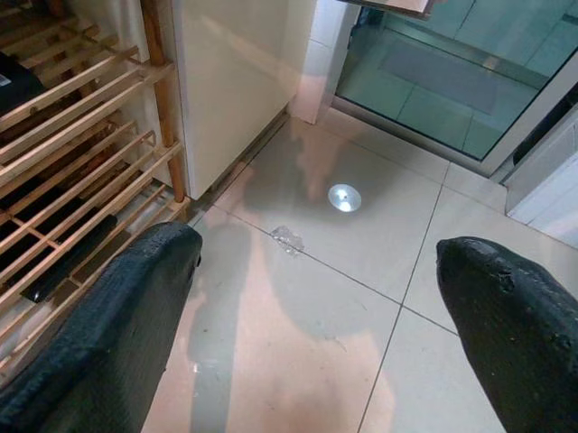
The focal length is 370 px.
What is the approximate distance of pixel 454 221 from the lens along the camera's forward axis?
1.041 m

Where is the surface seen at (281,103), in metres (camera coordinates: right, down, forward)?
(-0.025, -0.340, 1.138)

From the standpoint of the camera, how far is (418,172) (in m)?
1.153

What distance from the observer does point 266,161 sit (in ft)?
3.644

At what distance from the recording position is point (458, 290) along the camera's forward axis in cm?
9.1

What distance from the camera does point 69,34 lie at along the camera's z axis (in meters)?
0.561

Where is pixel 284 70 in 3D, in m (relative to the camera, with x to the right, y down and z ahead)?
(-0.015, -0.395, 1.018)

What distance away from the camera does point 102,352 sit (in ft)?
0.185

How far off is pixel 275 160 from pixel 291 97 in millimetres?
229

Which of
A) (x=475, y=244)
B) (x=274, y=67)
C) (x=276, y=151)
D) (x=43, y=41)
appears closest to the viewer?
(x=475, y=244)

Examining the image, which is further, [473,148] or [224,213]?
[473,148]

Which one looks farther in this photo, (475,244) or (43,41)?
(43,41)

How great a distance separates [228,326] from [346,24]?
0.866 m

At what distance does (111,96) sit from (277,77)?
20.66 inches

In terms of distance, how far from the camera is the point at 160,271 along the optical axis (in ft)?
0.241

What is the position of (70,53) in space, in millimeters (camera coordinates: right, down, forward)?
(-335, -243, 558)

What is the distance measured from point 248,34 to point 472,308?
0.771m

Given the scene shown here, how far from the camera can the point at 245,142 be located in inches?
40.43

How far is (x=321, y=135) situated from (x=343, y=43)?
285mm

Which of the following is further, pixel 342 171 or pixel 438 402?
pixel 342 171

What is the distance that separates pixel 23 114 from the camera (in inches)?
18.60

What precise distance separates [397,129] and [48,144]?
107.0 cm

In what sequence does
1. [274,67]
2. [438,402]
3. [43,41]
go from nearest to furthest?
[43,41]
[438,402]
[274,67]
